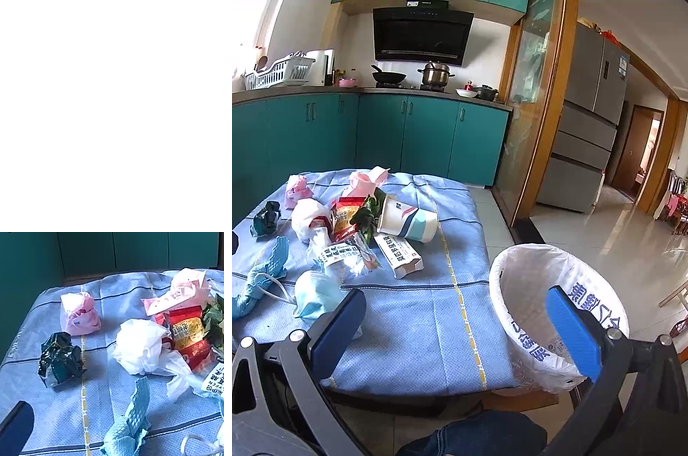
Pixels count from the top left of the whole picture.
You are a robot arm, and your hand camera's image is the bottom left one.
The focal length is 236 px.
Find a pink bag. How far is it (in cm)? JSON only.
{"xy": [79, 314], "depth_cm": 37.0}
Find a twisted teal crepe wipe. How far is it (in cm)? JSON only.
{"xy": [121, 447], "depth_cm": 19.9}
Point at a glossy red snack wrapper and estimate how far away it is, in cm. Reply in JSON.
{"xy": [188, 335], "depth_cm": 31.8}
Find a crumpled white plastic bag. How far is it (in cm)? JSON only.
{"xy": [140, 347], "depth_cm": 27.6}
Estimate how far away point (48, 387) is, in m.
0.290
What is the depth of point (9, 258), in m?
0.916
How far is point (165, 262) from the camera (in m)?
1.810
